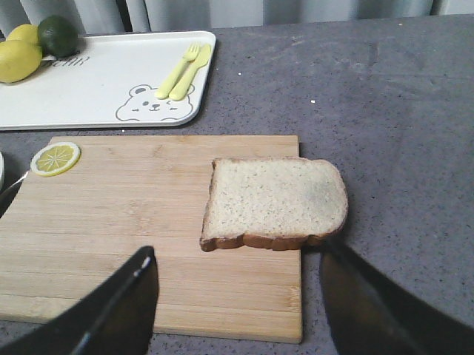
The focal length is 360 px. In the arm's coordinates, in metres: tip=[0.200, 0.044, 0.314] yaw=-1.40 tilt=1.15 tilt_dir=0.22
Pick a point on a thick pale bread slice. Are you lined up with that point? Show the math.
Thick pale bread slice: at (277, 203)
Where the gripper would land if lowered straight down: below the picture
Gap right in the picture ≈ 0.015 m
Gap up in the picture ≈ 0.170 m
Picture right, in the arm's axes = (cos(yaw), sin(yaw)) = (cos(-1.40), sin(-1.40)) = (0.170, -0.985)
Picture up, in the arm's axes = (-sin(yaw), cos(yaw)) = (0.985, 0.170)
Move = gap right · picture right + gap up · picture up = 0.015 · (0.170, -0.985) + 0.170 · (0.985, 0.170) = (0.170, 0.014) m
Goal = tip + move = (0.200, 0.044) + (0.170, 0.014) = (0.370, 0.058) m
Length of the move = √(0.170² + 0.014²) = 0.171 m
Lined up (within 0.02 m)? 0.171 ≥ 0.02, so no
